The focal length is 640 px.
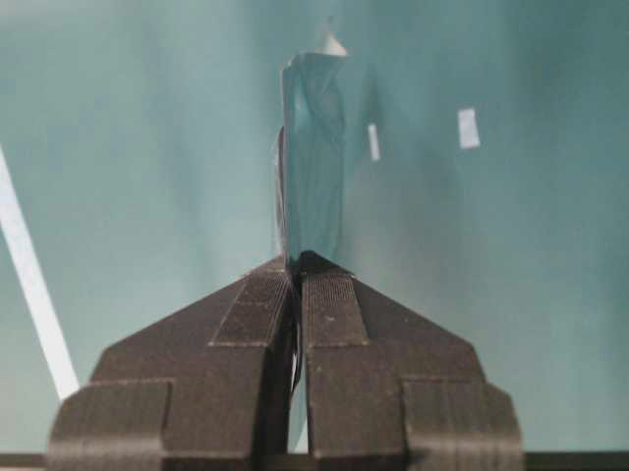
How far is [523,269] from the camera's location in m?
0.335

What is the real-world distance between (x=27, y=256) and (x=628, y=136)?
0.329 meters

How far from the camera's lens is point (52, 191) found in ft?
1.168

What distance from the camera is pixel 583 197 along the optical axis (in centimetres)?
31.9

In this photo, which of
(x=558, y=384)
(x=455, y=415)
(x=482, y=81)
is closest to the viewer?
(x=455, y=415)

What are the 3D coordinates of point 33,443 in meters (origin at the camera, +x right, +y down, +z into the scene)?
(-0.179, 0.129, 0.413)

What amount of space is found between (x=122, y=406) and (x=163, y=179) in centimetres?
27.8

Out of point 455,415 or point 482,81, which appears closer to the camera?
point 455,415

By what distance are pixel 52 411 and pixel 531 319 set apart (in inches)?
11.63

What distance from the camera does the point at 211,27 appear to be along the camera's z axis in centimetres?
31.6

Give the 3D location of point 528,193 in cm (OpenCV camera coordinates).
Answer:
(11.0, -2.6, 32.2)

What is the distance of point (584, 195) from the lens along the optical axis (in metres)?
0.319

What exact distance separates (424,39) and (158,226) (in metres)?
0.171

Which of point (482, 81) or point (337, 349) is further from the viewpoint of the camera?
point (482, 81)

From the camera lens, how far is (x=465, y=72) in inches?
12.09

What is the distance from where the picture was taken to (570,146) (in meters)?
0.312

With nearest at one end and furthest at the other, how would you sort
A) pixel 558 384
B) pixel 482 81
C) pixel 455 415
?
pixel 455 415 < pixel 482 81 < pixel 558 384

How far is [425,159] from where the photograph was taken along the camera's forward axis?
32.3 cm

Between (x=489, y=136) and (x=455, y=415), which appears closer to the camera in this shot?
(x=455, y=415)

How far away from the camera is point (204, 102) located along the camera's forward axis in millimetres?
328

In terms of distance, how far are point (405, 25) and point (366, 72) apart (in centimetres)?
2.8

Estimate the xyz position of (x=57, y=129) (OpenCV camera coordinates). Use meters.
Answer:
(-0.136, -0.063, 0.344)

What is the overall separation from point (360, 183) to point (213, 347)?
24.8 centimetres
